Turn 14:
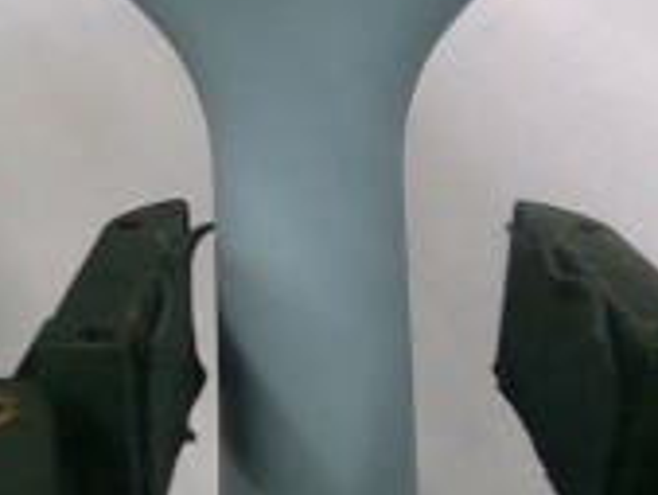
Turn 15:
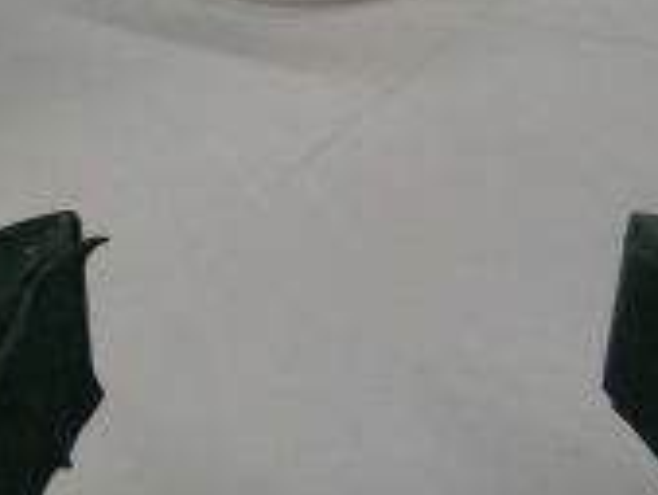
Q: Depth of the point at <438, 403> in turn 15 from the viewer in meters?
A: 0.184 metres
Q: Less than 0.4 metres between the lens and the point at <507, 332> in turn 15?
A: yep
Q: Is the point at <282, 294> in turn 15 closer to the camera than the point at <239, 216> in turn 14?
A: nope
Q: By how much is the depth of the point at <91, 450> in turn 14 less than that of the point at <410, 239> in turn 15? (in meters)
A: 0.157 metres
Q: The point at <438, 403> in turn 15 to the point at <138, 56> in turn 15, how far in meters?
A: 0.215 metres
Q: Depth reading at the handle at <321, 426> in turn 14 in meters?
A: 0.097 metres
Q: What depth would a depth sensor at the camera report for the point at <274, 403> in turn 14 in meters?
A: 0.098 metres
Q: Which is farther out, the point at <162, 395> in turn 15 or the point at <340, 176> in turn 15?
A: the point at <340, 176> in turn 15
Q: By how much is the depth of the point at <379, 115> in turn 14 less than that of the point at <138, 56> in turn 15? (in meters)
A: 0.245 metres
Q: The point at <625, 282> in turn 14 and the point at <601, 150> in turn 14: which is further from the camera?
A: the point at <601, 150> in turn 14
